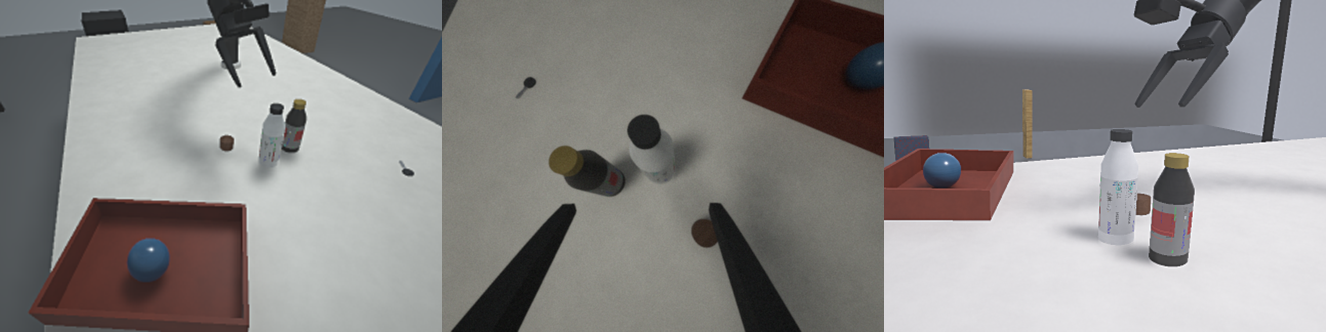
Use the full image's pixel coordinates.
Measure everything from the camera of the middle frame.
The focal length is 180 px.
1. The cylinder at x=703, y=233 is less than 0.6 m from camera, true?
yes
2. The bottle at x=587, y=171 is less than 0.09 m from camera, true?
no
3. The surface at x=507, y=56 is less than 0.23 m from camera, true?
no
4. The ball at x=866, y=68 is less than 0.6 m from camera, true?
yes
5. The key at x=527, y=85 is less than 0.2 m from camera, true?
no
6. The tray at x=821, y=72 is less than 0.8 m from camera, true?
yes
